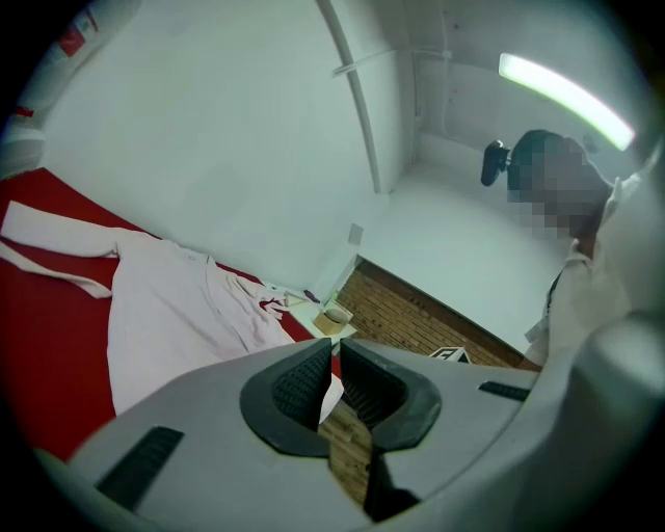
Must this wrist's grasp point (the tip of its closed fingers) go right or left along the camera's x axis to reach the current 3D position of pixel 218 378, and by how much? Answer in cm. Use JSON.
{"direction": "left", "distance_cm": 5.8}

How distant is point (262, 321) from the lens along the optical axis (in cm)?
50.8

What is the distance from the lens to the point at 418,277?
4.616ft

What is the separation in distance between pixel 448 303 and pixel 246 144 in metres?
1.83

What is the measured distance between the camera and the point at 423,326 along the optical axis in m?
1.37

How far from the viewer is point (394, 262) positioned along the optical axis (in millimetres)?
1519

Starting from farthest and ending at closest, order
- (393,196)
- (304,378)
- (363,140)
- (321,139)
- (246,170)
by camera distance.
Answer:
(393,196)
(363,140)
(321,139)
(246,170)
(304,378)

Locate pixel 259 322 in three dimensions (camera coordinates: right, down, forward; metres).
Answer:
(-0.259, 0.201, 0.487)

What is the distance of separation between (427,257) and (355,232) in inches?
30.22

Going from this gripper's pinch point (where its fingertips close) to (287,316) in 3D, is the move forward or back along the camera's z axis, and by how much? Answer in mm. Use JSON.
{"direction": "forward", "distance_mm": 624}

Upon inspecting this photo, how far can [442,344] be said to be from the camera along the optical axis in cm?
125.6

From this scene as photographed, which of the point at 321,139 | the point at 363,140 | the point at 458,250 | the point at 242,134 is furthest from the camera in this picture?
the point at 458,250

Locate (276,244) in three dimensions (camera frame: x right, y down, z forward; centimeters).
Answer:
(-37.8, -12.3, 98.1)

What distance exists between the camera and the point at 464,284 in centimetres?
123.8

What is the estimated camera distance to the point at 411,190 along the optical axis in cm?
169.6

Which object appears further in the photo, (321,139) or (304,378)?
(321,139)

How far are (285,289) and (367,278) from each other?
93.1cm

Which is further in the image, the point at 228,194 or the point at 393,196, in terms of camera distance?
the point at 393,196

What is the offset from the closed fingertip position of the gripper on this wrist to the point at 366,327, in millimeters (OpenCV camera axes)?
(312, 612, 1436)

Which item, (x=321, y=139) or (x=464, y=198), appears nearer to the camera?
(x=321, y=139)

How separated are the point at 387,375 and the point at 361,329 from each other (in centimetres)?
164.4

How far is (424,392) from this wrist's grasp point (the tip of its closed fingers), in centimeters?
7.1

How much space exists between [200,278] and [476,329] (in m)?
2.09

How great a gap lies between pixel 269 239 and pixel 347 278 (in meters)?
1.08

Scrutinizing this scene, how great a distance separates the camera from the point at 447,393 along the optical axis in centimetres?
4.1

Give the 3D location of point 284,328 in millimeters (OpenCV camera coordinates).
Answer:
(-209, 268, 601)

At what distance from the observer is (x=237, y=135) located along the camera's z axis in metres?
0.49
